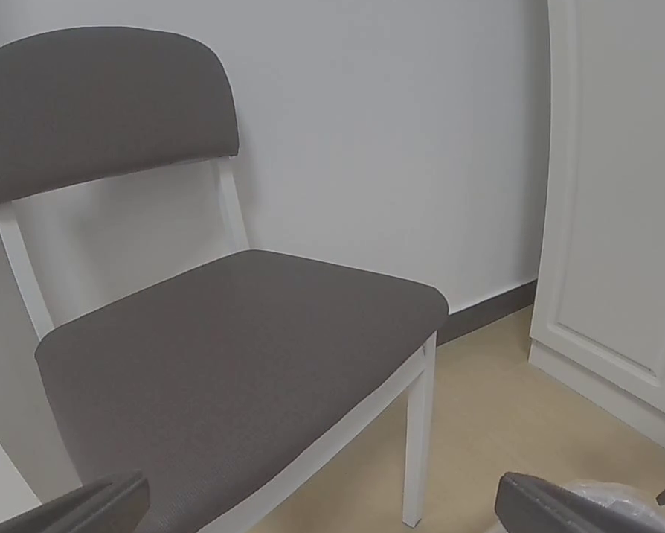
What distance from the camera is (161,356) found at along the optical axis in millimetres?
342

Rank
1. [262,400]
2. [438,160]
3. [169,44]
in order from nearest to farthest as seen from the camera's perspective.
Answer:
1. [262,400]
2. [169,44]
3. [438,160]

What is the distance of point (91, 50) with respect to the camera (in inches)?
16.19

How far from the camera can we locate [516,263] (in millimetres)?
1153

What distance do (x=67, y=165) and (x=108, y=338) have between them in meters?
0.22

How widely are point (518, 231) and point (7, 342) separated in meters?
1.26

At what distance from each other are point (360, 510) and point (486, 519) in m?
0.22

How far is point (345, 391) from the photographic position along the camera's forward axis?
0.29 m

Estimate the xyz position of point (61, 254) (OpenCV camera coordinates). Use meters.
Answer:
(-0.466, -0.026, 0.576)

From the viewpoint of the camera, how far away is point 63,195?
0.55 metres

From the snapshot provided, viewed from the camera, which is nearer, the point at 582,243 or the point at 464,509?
the point at 464,509

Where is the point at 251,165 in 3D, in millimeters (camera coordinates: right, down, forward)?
(-150, -189, 699)

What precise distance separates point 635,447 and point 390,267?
2.269 ft

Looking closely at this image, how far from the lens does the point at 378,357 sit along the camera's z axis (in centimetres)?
32.6

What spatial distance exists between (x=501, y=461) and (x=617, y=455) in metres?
0.26

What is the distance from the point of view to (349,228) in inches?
32.98

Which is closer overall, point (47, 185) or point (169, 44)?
point (47, 185)

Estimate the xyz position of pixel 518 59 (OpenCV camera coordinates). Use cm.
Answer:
(49.6, -55.7, 91.0)

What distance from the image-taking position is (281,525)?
0.59m

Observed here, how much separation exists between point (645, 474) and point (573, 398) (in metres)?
0.26

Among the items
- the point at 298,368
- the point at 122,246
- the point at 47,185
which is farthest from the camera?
the point at 122,246

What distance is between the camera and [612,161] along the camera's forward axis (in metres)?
0.63

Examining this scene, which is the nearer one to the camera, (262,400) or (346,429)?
(262,400)
